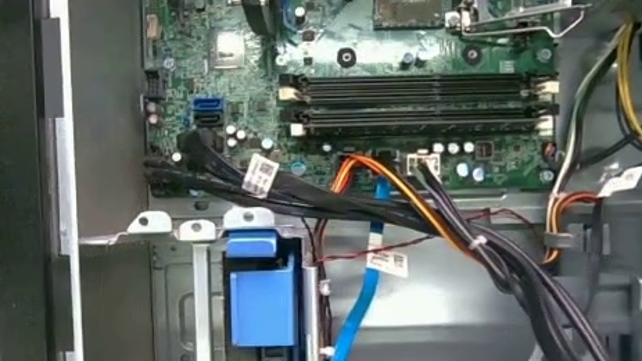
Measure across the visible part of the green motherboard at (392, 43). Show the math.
True size ~ 24.4 cm
Edges: (144, 43), (553, 43)
Apparent size = 553 - 144 = 409 px
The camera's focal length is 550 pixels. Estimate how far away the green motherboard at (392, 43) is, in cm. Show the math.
Depth = focal length * true size / apparent size = 550 * 24.4 / 409 = 32.8 cm
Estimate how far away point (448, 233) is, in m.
0.276
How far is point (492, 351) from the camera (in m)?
0.350
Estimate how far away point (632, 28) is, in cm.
31.5
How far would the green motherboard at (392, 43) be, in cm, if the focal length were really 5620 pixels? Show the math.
Depth = focal length * true size / apparent size = 5620 * 24.4 / 409 = 335.3 cm
